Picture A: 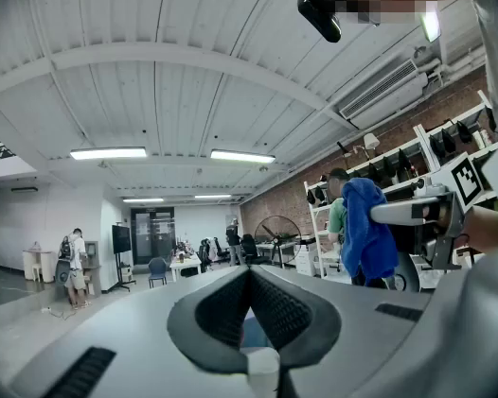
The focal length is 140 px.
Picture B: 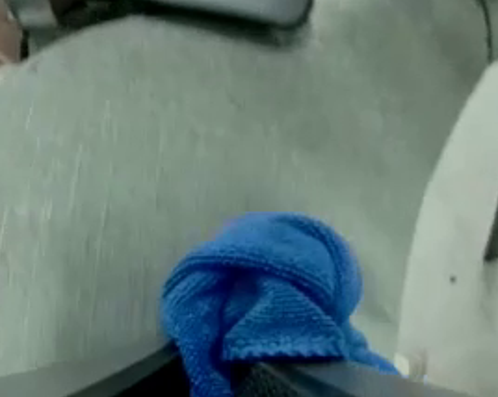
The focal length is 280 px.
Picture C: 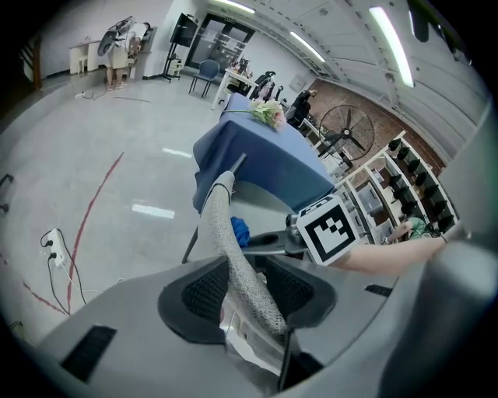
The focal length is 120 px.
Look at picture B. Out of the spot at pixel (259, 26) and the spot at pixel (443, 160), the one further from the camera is the spot at pixel (443, 160).
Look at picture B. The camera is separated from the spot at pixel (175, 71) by 0.12 metres.
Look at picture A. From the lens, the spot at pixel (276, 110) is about 1.96 metres away.
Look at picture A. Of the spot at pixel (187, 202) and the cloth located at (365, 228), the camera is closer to the cloth located at (365, 228).
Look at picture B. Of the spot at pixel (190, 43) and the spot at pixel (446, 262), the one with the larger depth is the spot at pixel (446, 262).
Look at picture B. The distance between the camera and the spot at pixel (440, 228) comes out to 0.65 metres.
